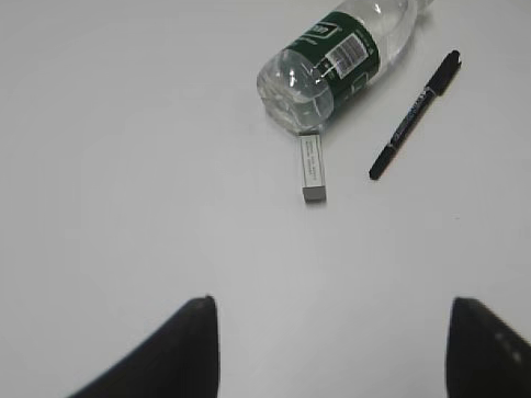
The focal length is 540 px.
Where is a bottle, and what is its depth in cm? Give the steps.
Pixel: (305, 82)
Opposite edges: (325, 18), (378, 76)
Size in pixels = √((378 − 325)² + (76 − 18)²) = 79 px
Physical size ≈ 5.6 cm
Distance = focal length × physical size ÷ size in pixels = 540 × 5.6 ÷ 79 = 38.3 cm
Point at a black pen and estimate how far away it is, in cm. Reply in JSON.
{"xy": [449, 66], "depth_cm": 42.1}
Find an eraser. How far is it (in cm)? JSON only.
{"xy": [311, 143], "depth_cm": 38.8}
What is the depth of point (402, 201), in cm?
37.1
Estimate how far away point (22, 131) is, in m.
0.407
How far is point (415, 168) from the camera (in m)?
0.386
